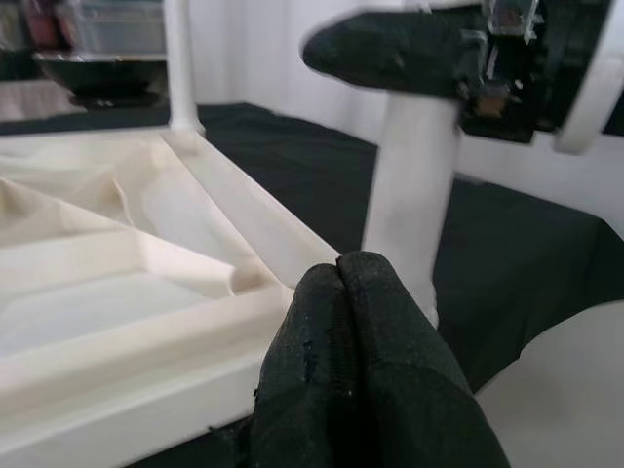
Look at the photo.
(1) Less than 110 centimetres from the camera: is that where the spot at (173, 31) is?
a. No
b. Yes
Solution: b
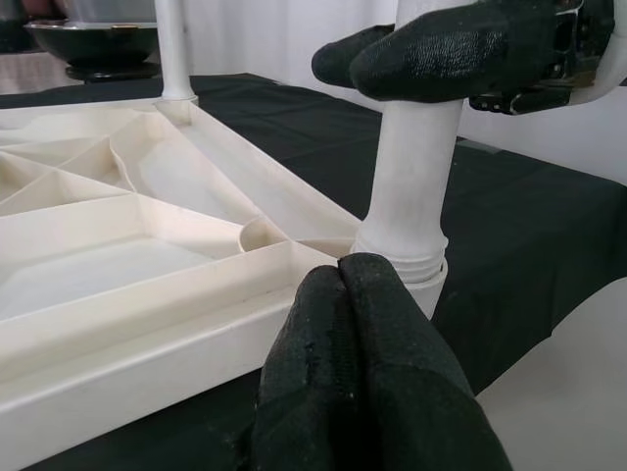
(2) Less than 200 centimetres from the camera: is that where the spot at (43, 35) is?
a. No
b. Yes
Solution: b
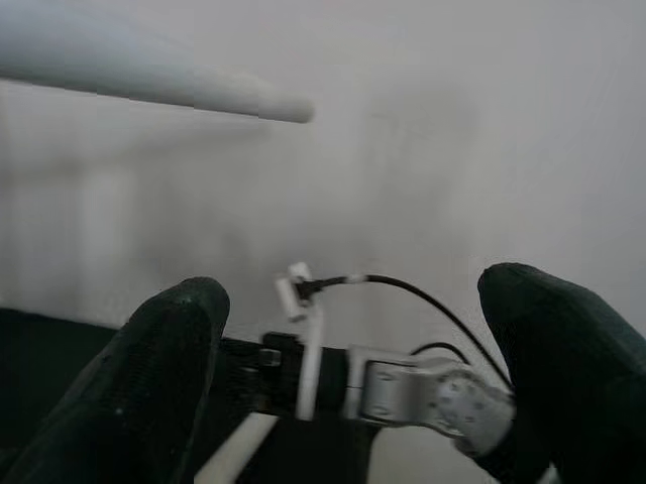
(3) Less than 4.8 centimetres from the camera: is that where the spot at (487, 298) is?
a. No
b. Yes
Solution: a
